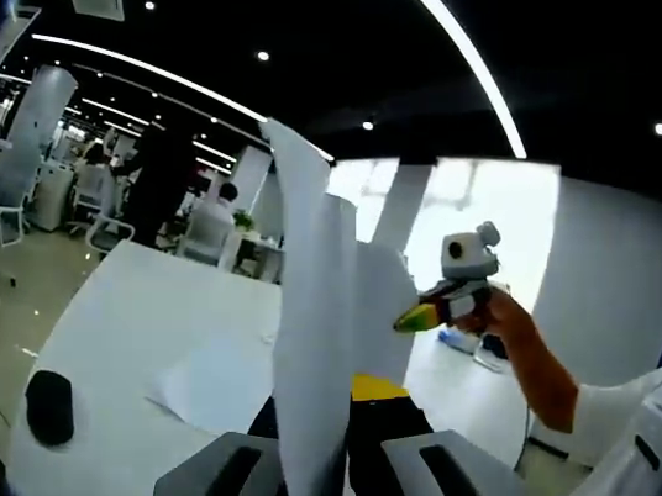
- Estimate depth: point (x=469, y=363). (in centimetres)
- Approximately 100.6 centimetres
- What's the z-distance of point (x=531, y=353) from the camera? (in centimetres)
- Approximately 28.5 centimetres
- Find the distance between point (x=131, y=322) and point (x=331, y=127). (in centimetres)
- Approximately 436.0 centimetres
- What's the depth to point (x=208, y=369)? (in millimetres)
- Approximately 365 millimetres
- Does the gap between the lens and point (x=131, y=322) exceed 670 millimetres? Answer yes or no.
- No
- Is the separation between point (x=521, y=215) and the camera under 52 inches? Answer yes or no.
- No
